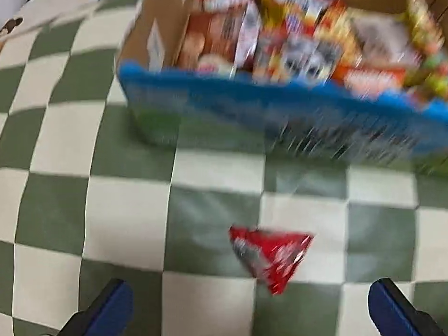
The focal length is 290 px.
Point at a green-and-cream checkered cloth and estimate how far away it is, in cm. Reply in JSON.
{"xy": [133, 201], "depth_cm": 23.5}
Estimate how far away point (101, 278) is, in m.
0.223
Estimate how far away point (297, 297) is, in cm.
23.5
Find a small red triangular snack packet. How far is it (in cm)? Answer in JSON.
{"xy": [271, 256], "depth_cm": 21.7}
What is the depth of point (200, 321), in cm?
22.7
